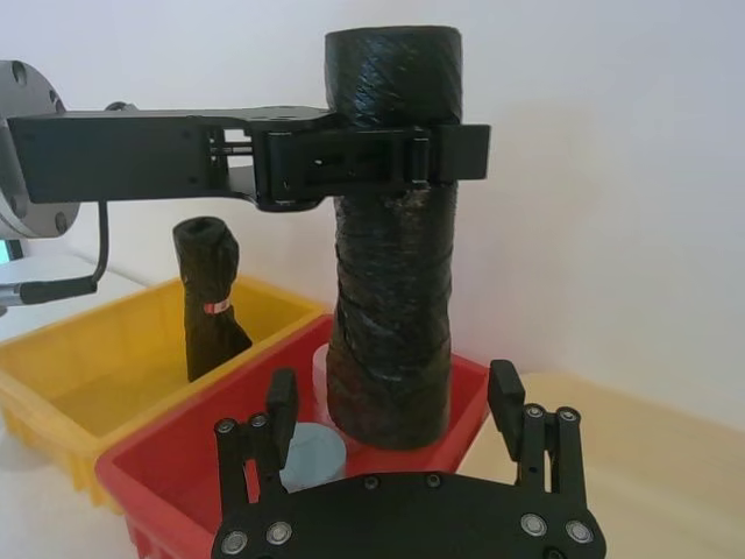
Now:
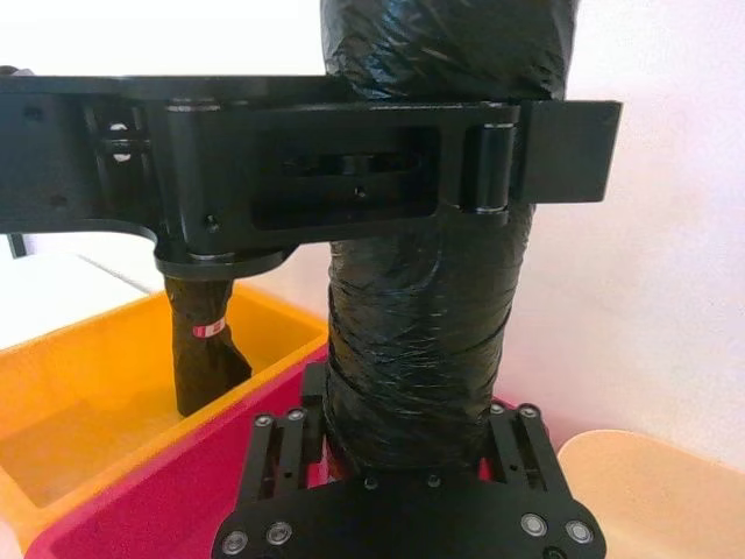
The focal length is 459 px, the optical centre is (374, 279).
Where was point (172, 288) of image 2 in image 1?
[187, 271]
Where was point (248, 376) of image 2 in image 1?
[249, 349]
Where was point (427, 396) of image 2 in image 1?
[392, 297]
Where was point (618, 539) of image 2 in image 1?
hidden
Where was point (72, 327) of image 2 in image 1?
[94, 310]
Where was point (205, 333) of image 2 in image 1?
[214, 310]
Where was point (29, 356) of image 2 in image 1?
[60, 335]
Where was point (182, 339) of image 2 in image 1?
[193, 316]
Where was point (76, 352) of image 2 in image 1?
[98, 332]
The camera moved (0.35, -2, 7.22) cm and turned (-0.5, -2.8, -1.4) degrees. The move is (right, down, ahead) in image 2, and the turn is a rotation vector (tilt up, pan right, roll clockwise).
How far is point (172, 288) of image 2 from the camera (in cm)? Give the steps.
Match in image 1: (187, 271)
Lens distortion: small
With the camera's turn undone = (187, 271) rotated by (0.5, 2.8, 1.4) degrees = (213, 263)
Parallax in x = 213 - 172 = 41 px
Pixels from centre = 213 - 374 = -161 px
Depth = (focal length * move right - pixels from centre * move ahead) / parallax = (459 * 0.35 - (-161) * 7.22) / 41 = (160.65 - (-1162.42)) / 41 = 1323.07 / 41 = 32.3 cm
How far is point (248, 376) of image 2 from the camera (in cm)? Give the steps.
Match in image 1: (249, 349)
Lens distortion: small
With the camera's turn undone = (249, 349) rotated by (0.5, 2.8, 1.4) degrees = (271, 341)
Parallax in y = 341 - 376 = -35 px
Pixels from centre = 341 - 279 = 62 px
Depth = (focal length * move down - pixels from centre * move ahead) / parallax = (459 * (-2) - 62 * 7.22) / (-35) = (-918 - 447.64) / (-35) = -1365.64 / (-35) = 39.0 cm
